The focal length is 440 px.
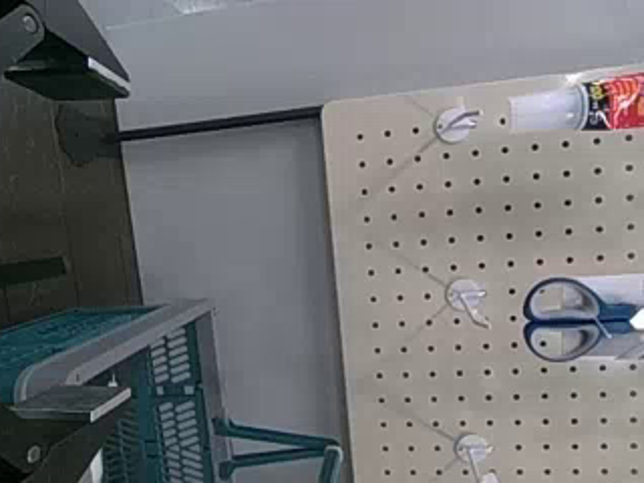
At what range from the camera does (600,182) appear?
1.389ft

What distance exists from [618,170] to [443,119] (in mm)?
178

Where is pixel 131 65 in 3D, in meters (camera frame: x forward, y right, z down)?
(0.534, -0.229, -0.213)

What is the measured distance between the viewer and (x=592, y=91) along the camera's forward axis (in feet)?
1.070

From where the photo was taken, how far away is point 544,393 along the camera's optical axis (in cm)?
45.4

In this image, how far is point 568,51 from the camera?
1.460ft

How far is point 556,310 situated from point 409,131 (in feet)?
0.731

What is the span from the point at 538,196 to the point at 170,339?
0.394 m

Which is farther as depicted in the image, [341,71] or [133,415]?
[341,71]

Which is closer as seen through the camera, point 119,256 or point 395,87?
point 395,87

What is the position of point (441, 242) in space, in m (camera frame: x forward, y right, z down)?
(0.456, 0.126, 0.001)

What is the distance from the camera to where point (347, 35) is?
0.483m

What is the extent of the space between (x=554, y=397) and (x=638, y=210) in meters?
0.211

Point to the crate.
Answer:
(107, 383)

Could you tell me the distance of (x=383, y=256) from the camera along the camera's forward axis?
0.469 meters

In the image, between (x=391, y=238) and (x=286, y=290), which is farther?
(x=286, y=290)

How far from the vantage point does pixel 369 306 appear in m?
0.477

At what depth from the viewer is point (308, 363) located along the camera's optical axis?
53.3cm
